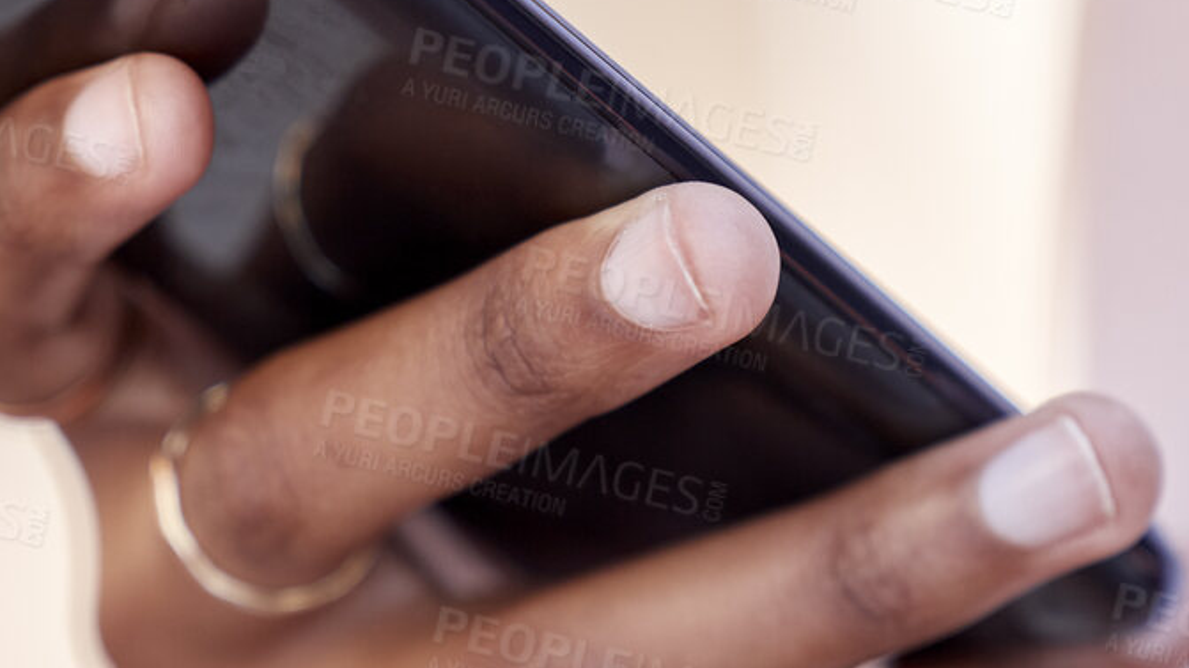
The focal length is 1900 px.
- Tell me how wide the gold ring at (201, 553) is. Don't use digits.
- twenty millimetres
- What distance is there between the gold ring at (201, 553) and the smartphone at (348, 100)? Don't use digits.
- fifty-two millimetres
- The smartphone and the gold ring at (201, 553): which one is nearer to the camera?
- the smartphone
